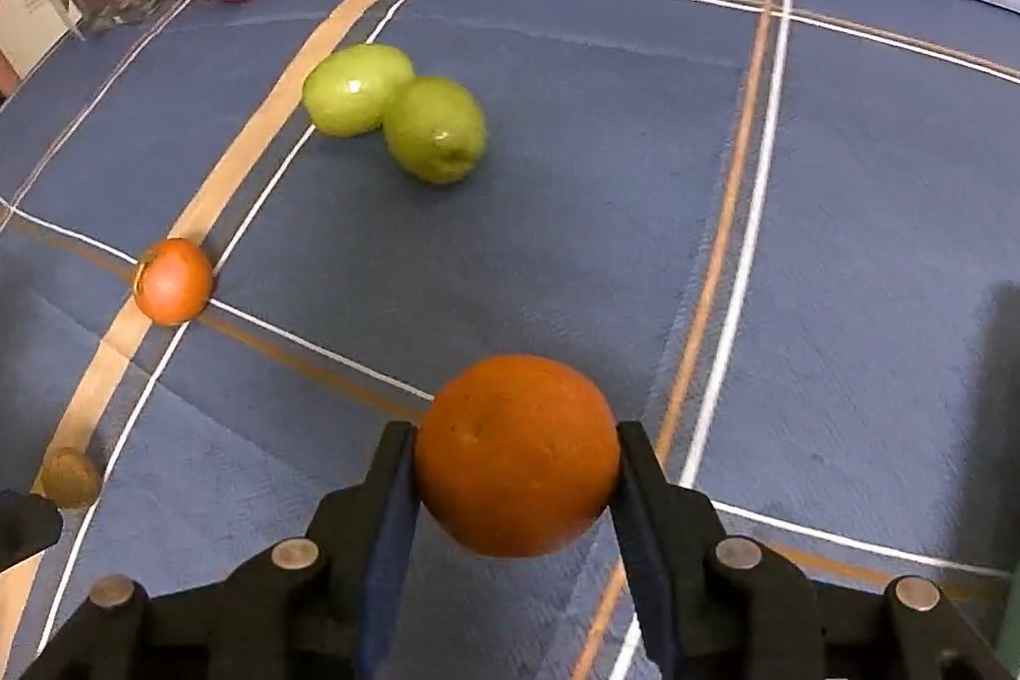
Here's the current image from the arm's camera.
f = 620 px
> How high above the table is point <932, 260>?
Its height is 0.0 cm.
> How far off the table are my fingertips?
I'd estimate 4.9 cm.
